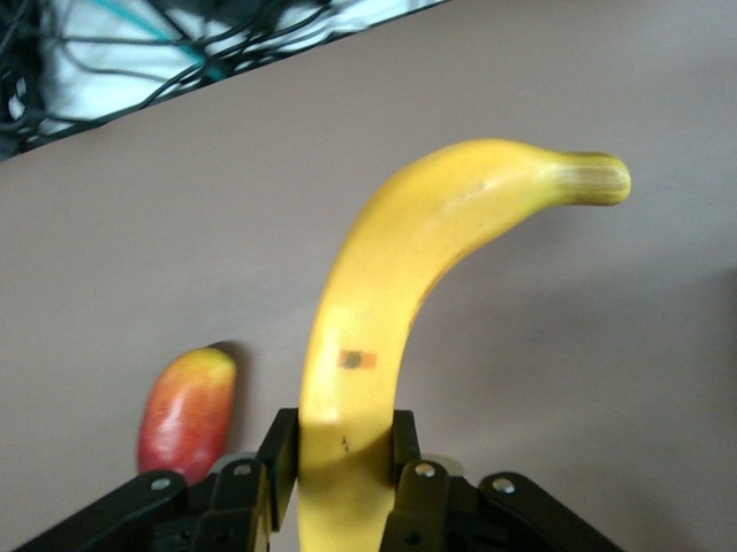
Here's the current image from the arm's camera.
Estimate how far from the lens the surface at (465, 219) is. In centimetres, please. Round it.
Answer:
14 centimetres
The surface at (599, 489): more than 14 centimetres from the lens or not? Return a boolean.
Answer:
True
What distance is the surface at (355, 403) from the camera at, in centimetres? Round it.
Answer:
14 centimetres
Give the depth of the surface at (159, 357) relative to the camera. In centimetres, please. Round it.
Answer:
38 centimetres
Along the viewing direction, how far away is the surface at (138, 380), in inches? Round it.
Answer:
15 inches
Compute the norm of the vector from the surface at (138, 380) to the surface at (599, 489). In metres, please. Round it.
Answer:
0.39 metres
